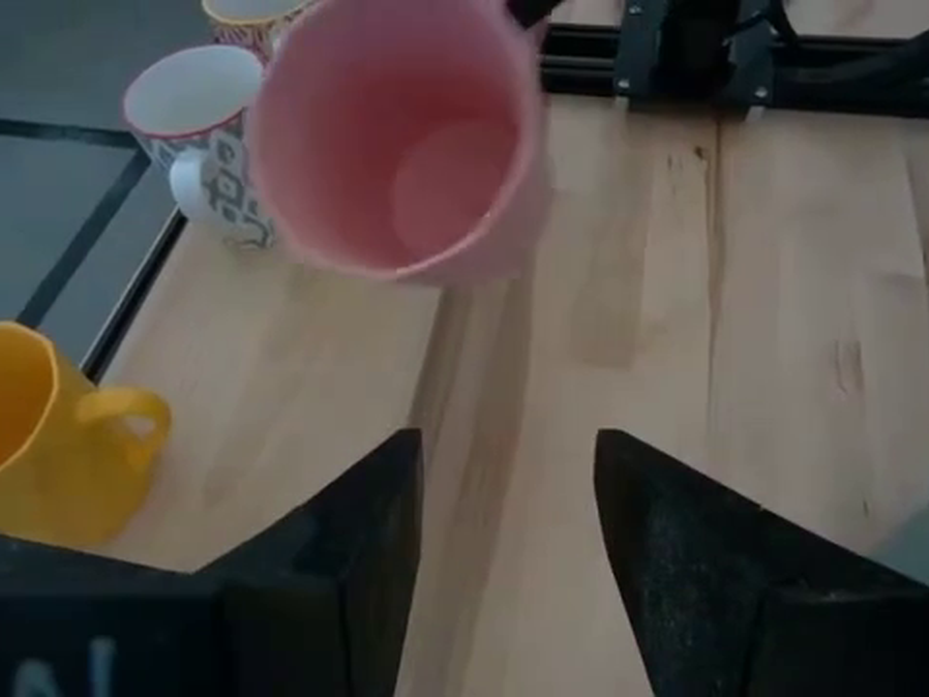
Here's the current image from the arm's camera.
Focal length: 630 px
Out of the pink mug at <401, 163> and the orange-patterned mug at <18, 409>, which is farther from where the gripper's fingertips are?
A: the pink mug
B: the orange-patterned mug
-> B
Is the handle at <117, 403> past the 18 centimetres mark from the gripper's fingertips when measured in a straight line?
A: Yes
B: No
-> A
